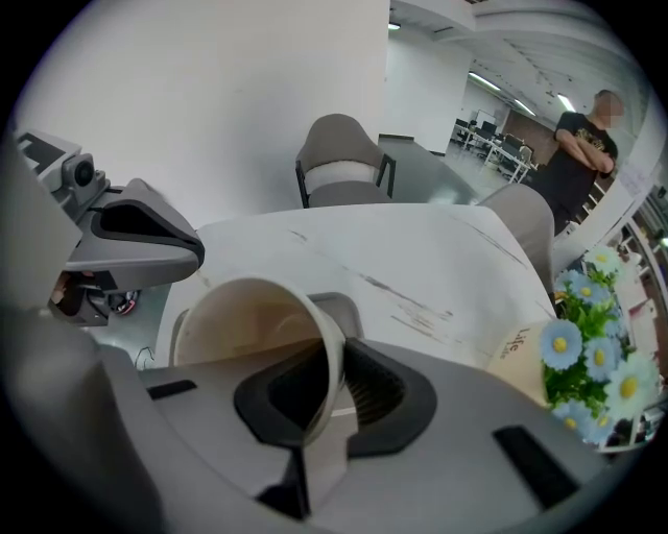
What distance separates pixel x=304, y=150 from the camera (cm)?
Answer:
73.7 centimeters
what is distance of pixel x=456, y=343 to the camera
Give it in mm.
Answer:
151 millimeters
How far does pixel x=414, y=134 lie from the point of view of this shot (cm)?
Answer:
277.0 centimeters
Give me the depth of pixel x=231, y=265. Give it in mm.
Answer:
218 millimeters
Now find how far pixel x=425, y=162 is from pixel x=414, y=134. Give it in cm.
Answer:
110.8 centimeters
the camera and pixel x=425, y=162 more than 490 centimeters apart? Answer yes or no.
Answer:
no
